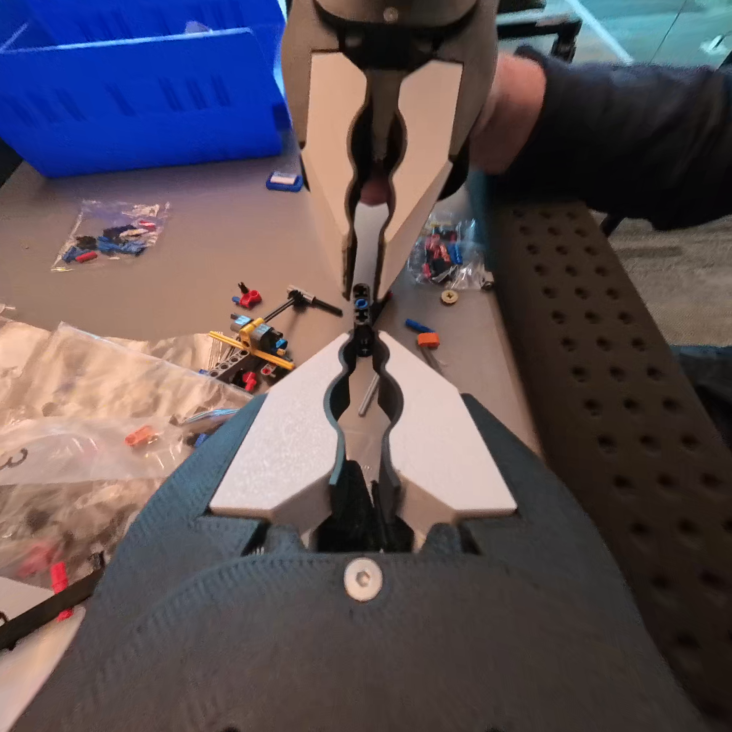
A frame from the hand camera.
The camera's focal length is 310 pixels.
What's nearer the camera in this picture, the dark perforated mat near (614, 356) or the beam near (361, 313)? That's the beam.
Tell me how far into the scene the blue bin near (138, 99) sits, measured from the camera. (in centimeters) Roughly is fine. Close to 28 cm.
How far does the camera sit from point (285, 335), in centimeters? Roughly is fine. 24 cm, roughly.
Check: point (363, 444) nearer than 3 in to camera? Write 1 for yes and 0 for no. 0
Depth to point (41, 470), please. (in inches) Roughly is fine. That's 7 in.
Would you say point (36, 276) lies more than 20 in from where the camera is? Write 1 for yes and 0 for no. 0
